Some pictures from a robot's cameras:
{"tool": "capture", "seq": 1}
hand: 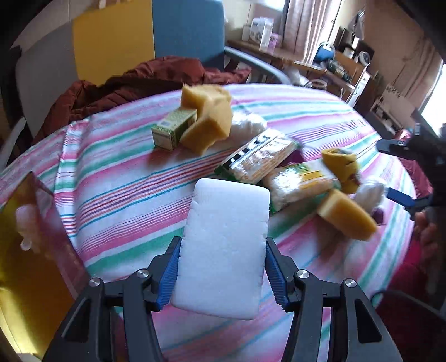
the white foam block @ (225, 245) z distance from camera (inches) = 4.1
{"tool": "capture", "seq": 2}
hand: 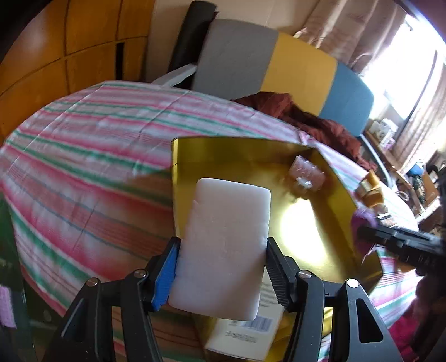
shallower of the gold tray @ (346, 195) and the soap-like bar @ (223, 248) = soap-like bar
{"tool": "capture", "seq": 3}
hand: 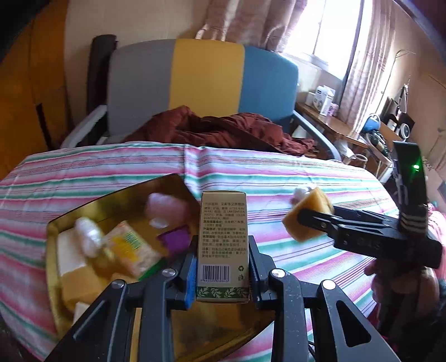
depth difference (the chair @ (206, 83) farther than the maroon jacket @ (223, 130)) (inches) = 8.2
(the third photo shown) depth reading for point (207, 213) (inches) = 4.2
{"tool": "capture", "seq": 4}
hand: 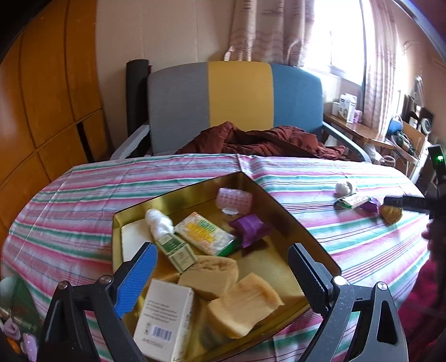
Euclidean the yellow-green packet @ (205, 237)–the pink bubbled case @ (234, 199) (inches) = 3.7
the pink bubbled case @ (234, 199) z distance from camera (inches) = 12.6
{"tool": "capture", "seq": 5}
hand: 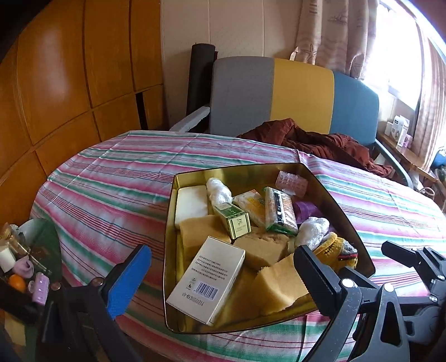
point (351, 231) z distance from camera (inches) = 8.4
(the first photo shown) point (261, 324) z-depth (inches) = 4.9
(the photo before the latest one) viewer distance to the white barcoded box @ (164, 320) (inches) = 5.5
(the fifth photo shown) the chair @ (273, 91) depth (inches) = 32.9
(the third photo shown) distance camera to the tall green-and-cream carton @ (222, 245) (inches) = 3.8
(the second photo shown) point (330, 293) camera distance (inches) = 2.5
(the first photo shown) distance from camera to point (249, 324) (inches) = 4.8
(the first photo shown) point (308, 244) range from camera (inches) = 6.9
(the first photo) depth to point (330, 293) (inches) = 2.4
